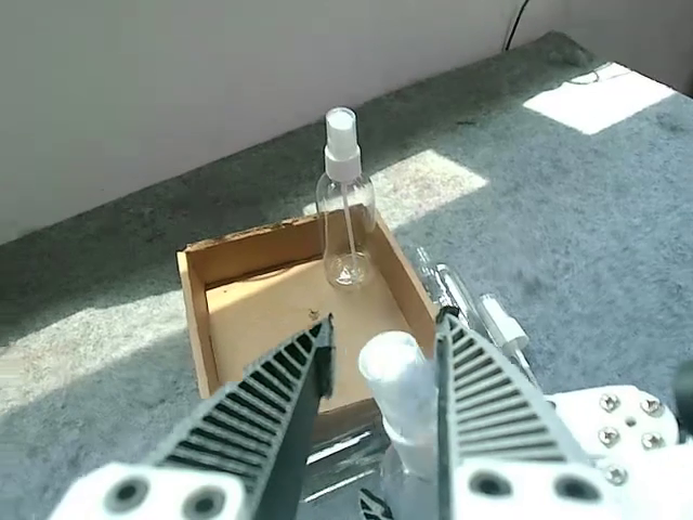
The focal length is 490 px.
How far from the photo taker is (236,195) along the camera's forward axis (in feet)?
1.511

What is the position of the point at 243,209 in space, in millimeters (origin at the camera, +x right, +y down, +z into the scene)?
(-94, -45, 446)

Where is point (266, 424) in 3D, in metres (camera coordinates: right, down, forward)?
(-0.016, 0.033, 0.098)

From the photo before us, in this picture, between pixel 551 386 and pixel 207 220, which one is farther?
pixel 207 220

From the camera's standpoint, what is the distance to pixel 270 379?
110 mm

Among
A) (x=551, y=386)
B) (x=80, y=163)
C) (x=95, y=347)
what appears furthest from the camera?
(x=80, y=163)

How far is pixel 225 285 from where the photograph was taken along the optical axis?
1.258 ft

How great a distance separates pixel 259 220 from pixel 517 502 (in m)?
0.387

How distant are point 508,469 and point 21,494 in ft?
1.046

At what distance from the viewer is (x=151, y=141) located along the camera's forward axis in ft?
1.463

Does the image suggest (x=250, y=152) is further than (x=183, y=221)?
Yes

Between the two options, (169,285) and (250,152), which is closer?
(169,285)

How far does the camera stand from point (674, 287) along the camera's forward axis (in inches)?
14.81

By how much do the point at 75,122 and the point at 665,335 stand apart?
1.575 ft

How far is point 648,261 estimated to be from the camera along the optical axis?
0.394 meters

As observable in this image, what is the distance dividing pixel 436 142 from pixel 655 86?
0.942ft

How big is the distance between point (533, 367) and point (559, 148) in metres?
0.262

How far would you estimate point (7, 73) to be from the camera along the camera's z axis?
1.148ft

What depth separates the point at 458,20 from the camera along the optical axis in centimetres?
56.8

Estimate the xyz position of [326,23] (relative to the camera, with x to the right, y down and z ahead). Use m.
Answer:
(-0.019, -0.227, 0.474)

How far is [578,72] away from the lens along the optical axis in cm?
59.8

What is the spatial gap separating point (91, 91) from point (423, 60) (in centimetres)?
36.2

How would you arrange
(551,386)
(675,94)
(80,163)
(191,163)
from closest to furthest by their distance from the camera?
(551,386), (80,163), (191,163), (675,94)
